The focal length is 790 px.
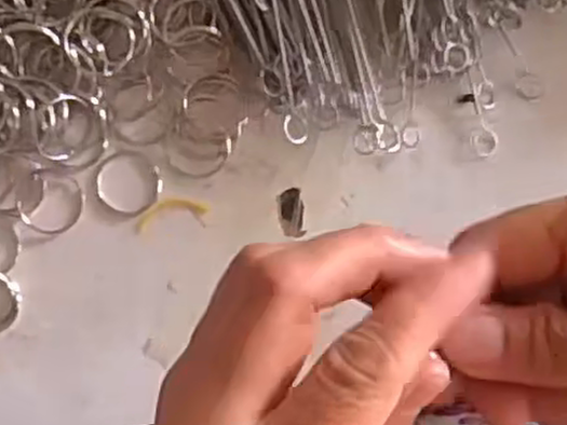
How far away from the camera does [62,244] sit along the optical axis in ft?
0.97

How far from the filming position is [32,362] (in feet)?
0.97

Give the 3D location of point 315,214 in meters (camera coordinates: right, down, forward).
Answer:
(0.012, 0.001, 0.299)

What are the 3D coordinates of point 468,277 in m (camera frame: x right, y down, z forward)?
(0.045, 0.016, 0.197)

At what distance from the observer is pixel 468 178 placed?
0.30 m

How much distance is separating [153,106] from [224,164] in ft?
0.11

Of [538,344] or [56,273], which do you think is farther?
[56,273]

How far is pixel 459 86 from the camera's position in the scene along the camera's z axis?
0.984 ft

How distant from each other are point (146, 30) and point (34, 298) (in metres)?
0.11

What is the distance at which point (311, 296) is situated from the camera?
19.2cm

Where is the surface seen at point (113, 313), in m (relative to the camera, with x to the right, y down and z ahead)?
(-0.064, 0.038, 0.295)

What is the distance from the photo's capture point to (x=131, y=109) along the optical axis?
29.6cm

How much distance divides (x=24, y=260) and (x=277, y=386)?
14.3cm

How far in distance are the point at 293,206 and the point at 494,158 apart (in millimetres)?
78

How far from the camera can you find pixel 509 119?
0.984 feet

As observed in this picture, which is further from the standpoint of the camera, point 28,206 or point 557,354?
point 28,206

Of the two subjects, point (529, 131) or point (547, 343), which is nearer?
point (547, 343)

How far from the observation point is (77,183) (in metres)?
0.29

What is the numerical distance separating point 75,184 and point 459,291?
15.9 cm

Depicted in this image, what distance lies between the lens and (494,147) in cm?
30.1

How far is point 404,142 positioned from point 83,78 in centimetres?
12.0
